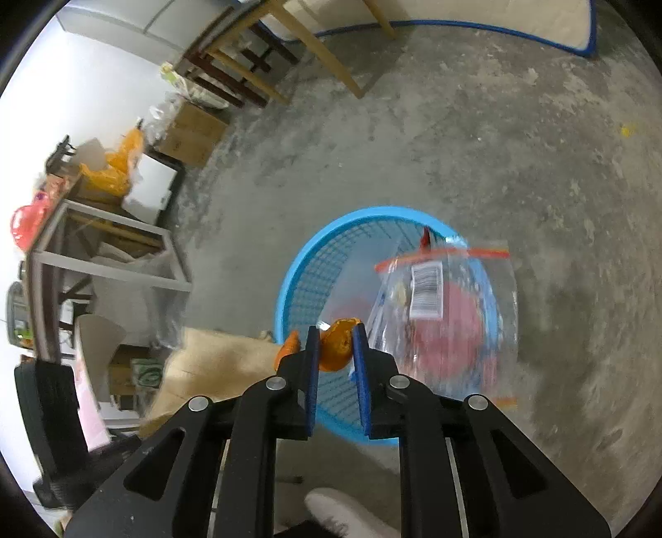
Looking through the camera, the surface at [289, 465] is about 22.7 inches away.
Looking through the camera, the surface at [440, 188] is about 18.0 inches away.
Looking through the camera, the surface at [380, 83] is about 22.3 inches away.
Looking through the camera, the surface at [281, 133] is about 30.1 inches away.
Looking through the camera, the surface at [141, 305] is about 45.3 inches away.
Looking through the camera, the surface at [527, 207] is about 14.1 inches away.
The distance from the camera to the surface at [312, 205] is 25.0 inches.
